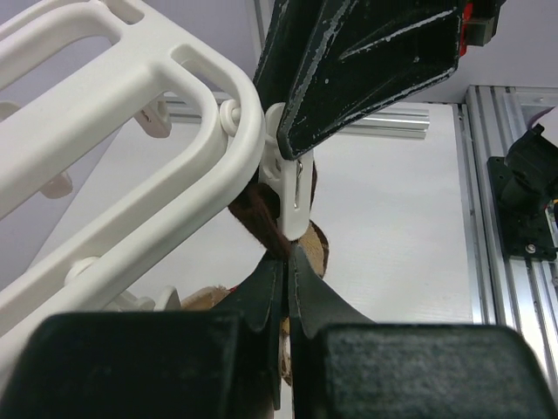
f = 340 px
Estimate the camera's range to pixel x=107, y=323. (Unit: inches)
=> 1.4 inches
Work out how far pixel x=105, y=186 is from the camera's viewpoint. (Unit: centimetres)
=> 66.0 centimetres
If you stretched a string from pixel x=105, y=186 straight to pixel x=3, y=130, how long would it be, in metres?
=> 0.609 metres
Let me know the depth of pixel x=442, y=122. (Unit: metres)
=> 0.683 metres
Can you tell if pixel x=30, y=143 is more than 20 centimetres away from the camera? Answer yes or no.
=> no
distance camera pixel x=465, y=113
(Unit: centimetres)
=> 70.2 centimetres
